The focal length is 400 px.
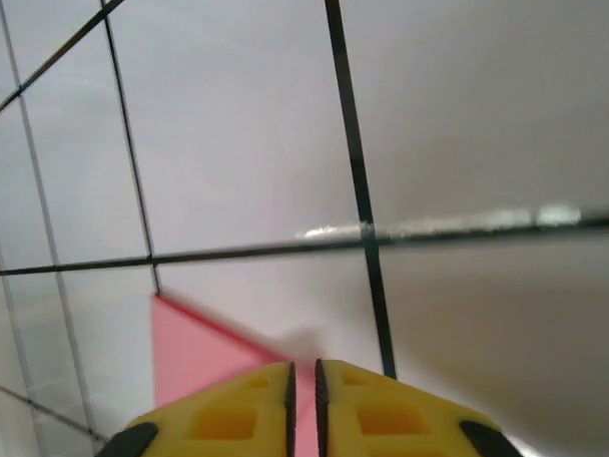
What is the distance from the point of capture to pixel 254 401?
0.230ft

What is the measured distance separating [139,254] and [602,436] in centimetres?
15.9

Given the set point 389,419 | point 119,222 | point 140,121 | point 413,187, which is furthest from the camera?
point 119,222

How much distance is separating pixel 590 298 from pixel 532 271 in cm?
1.1

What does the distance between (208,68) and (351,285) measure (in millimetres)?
81

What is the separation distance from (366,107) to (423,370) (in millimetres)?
66

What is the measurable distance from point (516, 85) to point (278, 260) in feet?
0.245

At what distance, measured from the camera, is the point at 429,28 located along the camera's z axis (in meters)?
0.085

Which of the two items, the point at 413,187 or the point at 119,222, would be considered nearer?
the point at 413,187

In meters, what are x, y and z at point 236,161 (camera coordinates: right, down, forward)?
(-0.021, -0.021, 0.124)

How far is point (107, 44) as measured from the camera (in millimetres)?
157

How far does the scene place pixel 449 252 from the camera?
0.089 m

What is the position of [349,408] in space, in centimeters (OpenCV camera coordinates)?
(0.8, 3.1, 6.7)

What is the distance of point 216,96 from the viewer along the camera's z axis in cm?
12.5

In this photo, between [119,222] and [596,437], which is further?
[119,222]

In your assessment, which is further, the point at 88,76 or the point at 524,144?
the point at 88,76

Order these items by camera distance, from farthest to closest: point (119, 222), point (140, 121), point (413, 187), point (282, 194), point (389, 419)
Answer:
point (119, 222) → point (140, 121) → point (282, 194) → point (413, 187) → point (389, 419)

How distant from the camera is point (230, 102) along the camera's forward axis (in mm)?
122

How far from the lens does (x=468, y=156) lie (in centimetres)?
8.4

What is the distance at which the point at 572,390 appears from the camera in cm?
7.8

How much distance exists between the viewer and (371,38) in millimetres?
93

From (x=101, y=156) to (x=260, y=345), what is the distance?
111 millimetres

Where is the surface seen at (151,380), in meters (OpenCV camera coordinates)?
(-0.069, 0.069, 0.176)
